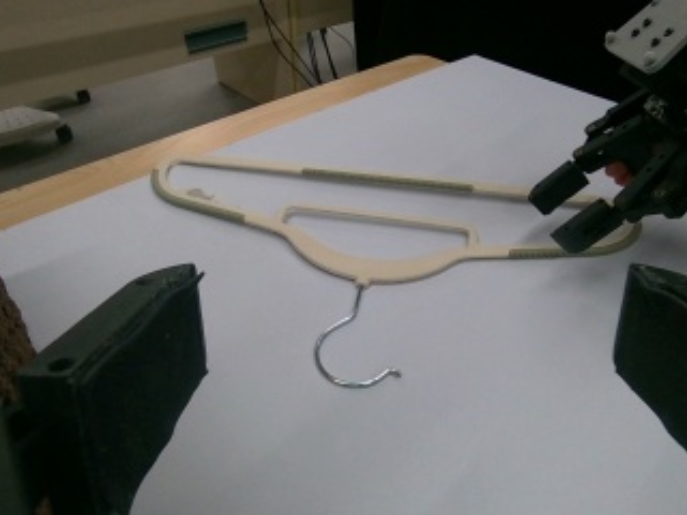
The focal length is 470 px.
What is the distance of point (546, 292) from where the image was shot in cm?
30.8

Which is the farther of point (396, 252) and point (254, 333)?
point (396, 252)

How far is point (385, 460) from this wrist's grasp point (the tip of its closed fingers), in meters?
0.147

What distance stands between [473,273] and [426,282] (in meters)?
0.036

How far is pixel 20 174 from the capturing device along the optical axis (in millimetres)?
1514

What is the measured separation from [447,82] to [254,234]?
361mm

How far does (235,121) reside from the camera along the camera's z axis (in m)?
0.541

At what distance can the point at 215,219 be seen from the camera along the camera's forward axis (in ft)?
1.212

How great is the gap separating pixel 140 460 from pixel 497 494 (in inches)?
7.51

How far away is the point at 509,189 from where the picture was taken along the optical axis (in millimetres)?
386

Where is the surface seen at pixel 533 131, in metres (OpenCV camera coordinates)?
(0.200, -0.132, 0.479)

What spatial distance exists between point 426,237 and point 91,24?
1.277 meters

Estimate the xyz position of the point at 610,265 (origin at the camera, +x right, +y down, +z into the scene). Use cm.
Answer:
(19.3, 0.5, 32.7)

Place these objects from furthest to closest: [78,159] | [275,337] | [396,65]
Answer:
1. [78,159]
2. [396,65]
3. [275,337]

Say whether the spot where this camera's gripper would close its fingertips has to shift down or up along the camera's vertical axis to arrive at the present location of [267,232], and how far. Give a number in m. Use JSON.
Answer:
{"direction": "up", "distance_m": 0.025}

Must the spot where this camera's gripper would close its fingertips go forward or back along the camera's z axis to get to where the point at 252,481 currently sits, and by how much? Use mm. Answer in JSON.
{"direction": "forward", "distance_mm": 108}

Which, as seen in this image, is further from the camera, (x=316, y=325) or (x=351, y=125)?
(x=351, y=125)

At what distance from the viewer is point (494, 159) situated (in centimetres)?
43.8

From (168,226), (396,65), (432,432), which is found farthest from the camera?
(396,65)

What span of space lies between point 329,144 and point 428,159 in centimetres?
9.8

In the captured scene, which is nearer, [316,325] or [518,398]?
[518,398]

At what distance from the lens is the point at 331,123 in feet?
1.616

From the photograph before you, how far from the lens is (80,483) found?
2.45 inches

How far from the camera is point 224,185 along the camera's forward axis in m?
0.405

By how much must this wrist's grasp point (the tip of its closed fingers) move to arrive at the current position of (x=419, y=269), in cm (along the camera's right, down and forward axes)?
(3.8, 0.2, 20.9)

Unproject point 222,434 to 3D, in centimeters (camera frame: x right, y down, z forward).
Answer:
(-6.1, 9.0, 23.8)

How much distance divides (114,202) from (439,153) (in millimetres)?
293
